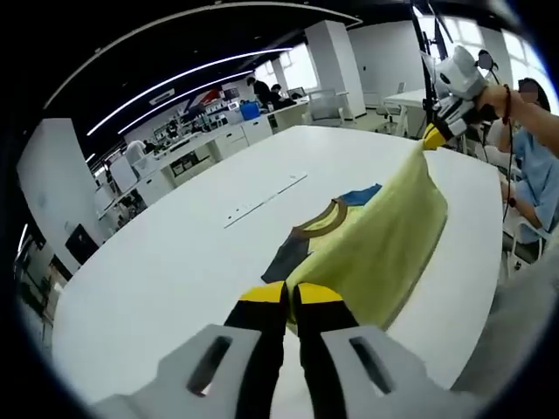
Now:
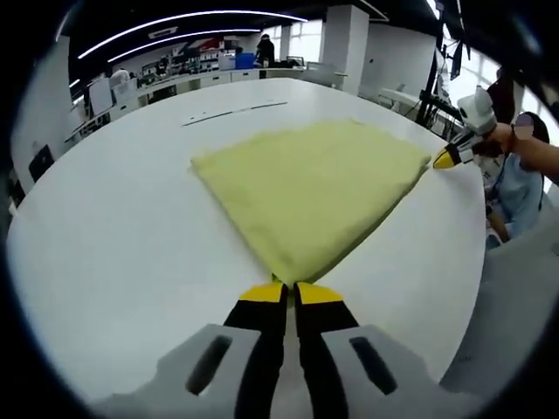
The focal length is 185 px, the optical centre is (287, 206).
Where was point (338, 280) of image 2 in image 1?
hidden
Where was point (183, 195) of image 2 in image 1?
hidden
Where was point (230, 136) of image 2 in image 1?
[271, 240]
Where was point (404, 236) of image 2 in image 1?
[416, 312]
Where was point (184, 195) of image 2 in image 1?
hidden
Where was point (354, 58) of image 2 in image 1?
[348, 72]
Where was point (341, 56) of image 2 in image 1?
[336, 74]
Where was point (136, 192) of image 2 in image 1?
[212, 308]
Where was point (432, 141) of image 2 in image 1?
[447, 167]
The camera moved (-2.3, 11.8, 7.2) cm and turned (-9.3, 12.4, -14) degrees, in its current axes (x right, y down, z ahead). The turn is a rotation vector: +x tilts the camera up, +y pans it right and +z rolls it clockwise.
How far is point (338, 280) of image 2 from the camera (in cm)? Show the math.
In image 1: hidden, so can't triangulate
Depth by eye ≈ 13.1 cm
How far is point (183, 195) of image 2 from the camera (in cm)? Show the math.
In image 1: hidden, so can't triangulate
Depth by eye ≈ 19.3 cm
